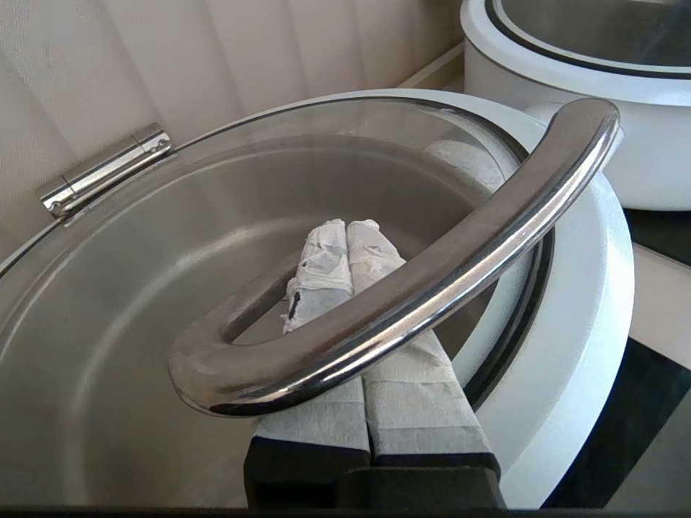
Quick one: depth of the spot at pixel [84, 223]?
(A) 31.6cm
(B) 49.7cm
A
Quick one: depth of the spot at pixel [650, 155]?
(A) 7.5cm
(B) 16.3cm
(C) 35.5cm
C
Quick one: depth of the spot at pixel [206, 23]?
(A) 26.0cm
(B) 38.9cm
B
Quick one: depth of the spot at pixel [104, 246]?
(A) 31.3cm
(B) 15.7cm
A
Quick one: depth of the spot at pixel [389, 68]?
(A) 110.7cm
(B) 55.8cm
B
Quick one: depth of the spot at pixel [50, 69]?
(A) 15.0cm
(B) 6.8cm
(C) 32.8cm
C
